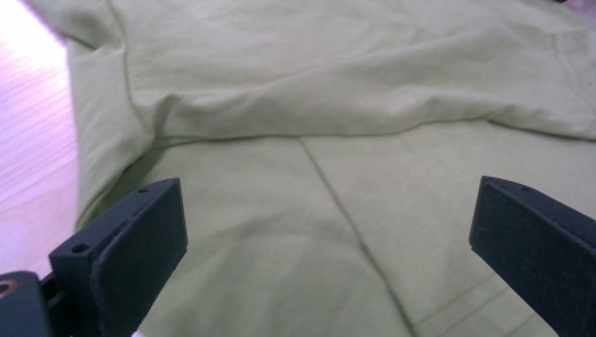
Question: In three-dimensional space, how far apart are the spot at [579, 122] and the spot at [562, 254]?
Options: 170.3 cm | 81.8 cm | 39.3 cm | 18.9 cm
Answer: 18.9 cm

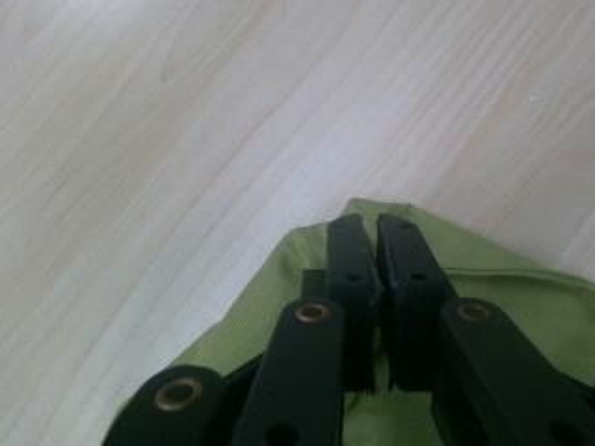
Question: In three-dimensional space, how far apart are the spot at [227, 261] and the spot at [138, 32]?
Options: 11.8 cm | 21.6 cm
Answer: 11.8 cm

